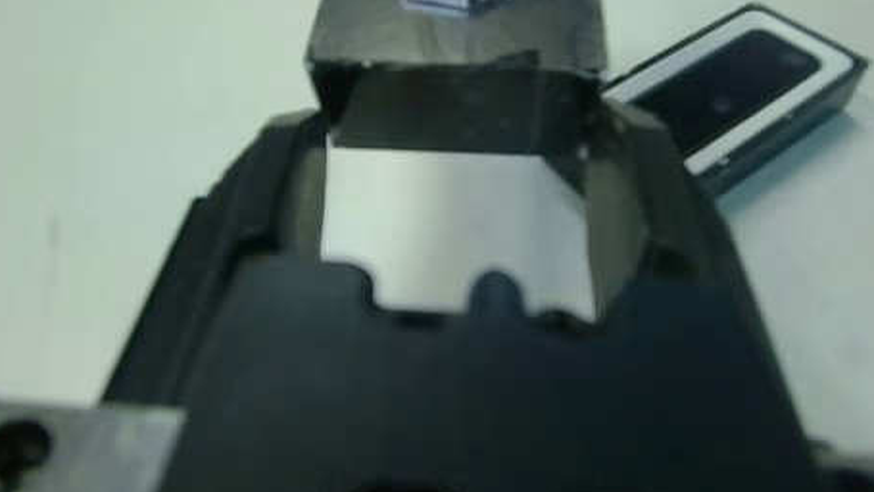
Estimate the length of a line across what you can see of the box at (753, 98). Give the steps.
Actual size ~ 5.8 cm
Edge pixels: (704, 27), (786, 145)
Size in pixels = sqrt((786 - 704)**2 + (145 - 27)**2) = 144 px
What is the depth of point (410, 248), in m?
0.206
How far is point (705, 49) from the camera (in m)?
0.226
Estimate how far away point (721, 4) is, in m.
0.278
